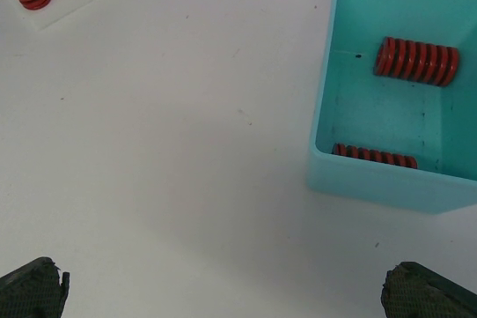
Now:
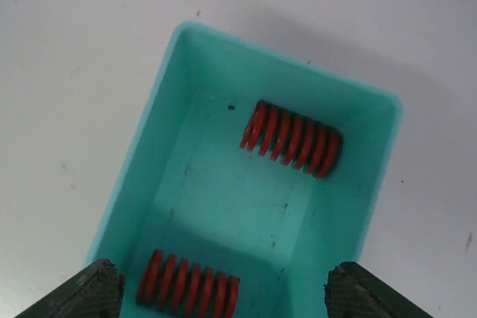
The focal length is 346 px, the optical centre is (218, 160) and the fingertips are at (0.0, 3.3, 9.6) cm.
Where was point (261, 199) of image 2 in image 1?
[401, 111]
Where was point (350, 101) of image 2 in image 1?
[463, 7]
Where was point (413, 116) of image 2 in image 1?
out of view
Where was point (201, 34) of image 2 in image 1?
out of view
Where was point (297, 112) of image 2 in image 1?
[413, 40]
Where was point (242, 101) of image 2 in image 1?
[366, 49]
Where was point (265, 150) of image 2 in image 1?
[399, 70]
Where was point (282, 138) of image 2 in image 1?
[413, 56]
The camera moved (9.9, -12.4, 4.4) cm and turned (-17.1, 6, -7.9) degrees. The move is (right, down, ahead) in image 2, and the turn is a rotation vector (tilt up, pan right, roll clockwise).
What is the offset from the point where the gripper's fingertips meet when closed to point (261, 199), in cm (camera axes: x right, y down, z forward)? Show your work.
Match in image 1: (401, 111)
Lens distortion: small
Without the rotation = (401, 111) rotated by (17.1, -6, 7.9) degrees = (381, 29)
Shift in y = 29 - 199 = -170 px
Pixels from centre = 29 - 160 = -131 px
Depth = (focal length * move down - pixels from centre * move ahead) / shift = (346 * (-12.4) - (-131) * 4.4) / (-170) = (-4290.4 - (-576.4)) / (-170) = -3714 / (-170) = 21.8 cm
Right of the camera = (x - centre x) * depth / focal length = (261 - 218) * 21.8 / 346 = 2.7 cm
Down from the camera = (y - centre y) * depth / focal length = (199 - 160) * 21.8 / 346 = 2.5 cm
From the fingertips = (right, down, depth) - fingertips = (2.7, 2.5, 21.8) - (0.0, 3.3, 9.6) = (2.7, -0.8, 12.2) cm
Between the fingers? no
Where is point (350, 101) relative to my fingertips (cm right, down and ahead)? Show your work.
Match in image 1: (463, 7)
Lens distortion: small
Without the rotation = (463, 7) rotated by (17.1, -6, 7.9) degrees = (477, -81)
Shift in y = -81 - 101 = -182 px
Pixels from centre = -81 - 160 = -241 px
Depth = (focal length * move down - pixels from centre * move ahead) / shift = (346 * (-12.4) - (-241) * 4.4) / (-182) = (-4290.4 - (-1060.4)) / (-182) = -3230 / (-182) = 17.7 cm
Right of the camera = (x - centre x) * depth / focal length = (350 - 218) * 17.7 / 346 = 6.8 cm
Down from the camera = (y - centre y) * depth / focal length = (101 - 160) * 17.7 / 346 = -3.0 cm
From the fingertips = (right, down, depth) - fingertips = (6.8, -3.0, 17.7) - (0.0, 3.3, 9.6) = (6.8, -6.3, 8.1) cm
Between the fingers? no
